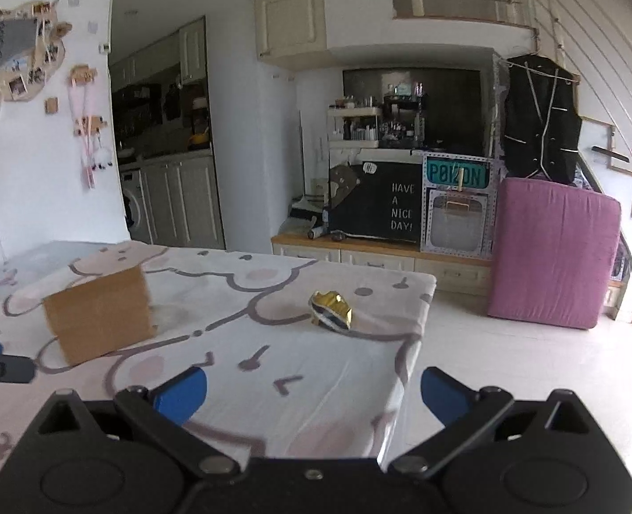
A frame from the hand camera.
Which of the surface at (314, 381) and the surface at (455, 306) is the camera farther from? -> surface at (455, 306)
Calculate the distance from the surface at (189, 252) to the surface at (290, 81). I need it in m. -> 2.10
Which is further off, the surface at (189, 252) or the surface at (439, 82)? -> surface at (439, 82)
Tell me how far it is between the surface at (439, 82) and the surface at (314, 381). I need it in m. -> 2.25
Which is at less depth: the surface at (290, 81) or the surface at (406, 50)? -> surface at (406, 50)
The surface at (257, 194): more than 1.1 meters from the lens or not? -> Yes.
